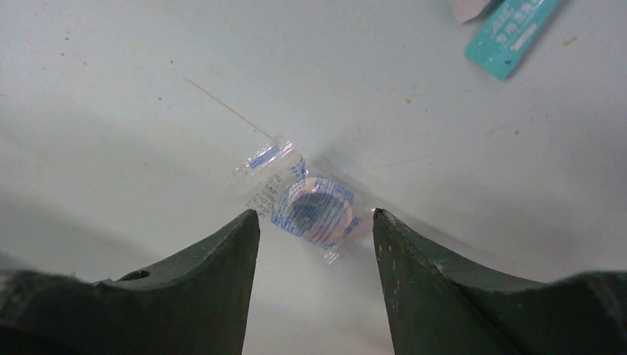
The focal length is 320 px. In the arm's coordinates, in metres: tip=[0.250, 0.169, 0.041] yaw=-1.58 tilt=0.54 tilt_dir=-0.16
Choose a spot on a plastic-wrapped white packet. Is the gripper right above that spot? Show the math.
Plastic-wrapped white packet: pixel (314, 199)
Spot straight below the gripper: (310, 194)
Offset right in the picture ≈ 0.002 m
Offset up in the picture ≈ -0.003 m
Picture right, in the arm's axes = (cos(yaw), sin(yaw)) = (cos(-1.58), sin(-1.58)) = (-0.009, -1.000)
Picture up, in the arm's axes = (-sin(yaw), cos(yaw)) = (1.000, -0.009)
Move = offset right * picture right + offset up * picture up = 0.002 * (-0.009, -1.000) + (-0.003) * (1.000, -0.009) = (-0.003, -0.002) m
Goal = tip + move = (0.250, 0.169) + (-0.003, -0.002) = (0.247, 0.167) m
Distance to move = sqrt((-0.003)^2 + (-0.002)^2) = 0.004 m
Lined up (within 0.02 m)? 0.004 < 0.02, so yes
